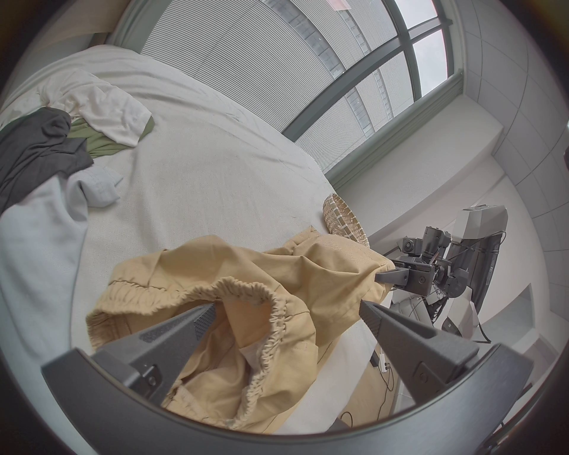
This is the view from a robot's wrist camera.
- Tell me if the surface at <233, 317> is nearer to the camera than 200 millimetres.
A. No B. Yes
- B
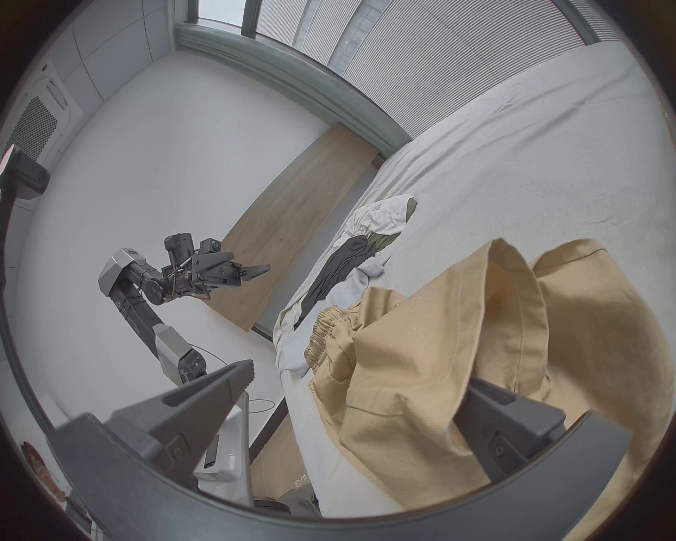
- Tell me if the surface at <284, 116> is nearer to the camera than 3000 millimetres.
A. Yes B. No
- A
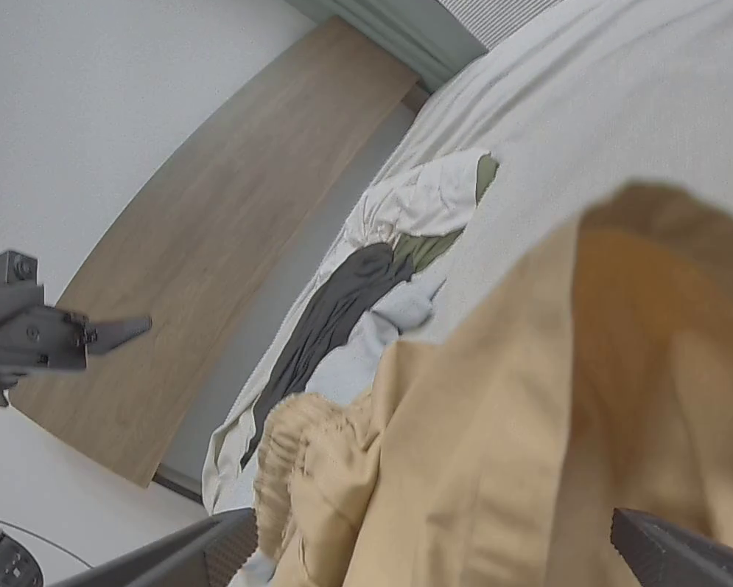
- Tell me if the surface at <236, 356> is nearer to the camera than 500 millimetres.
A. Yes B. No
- B
